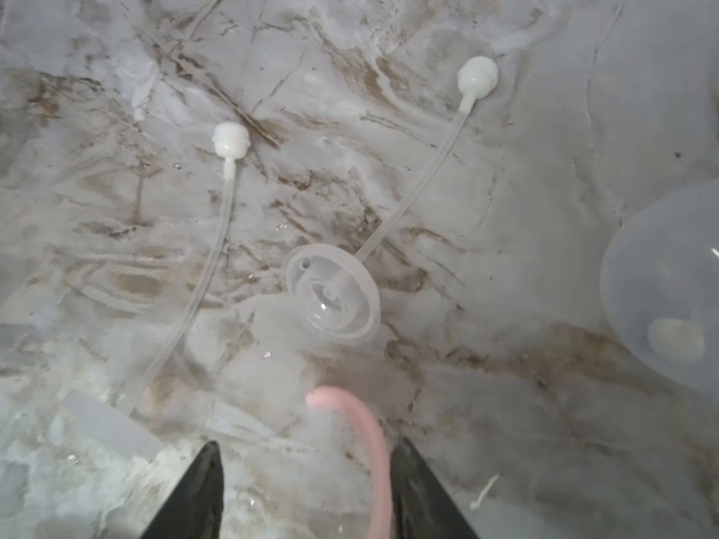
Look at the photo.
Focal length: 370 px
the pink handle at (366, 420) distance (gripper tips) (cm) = 7.2
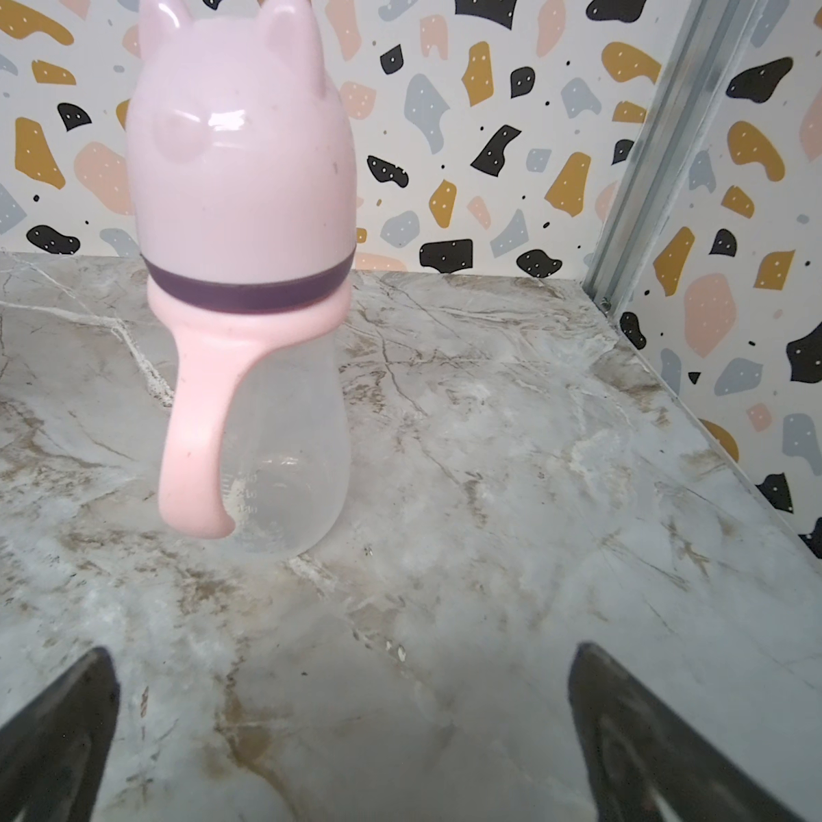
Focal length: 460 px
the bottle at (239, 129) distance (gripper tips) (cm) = 11.7
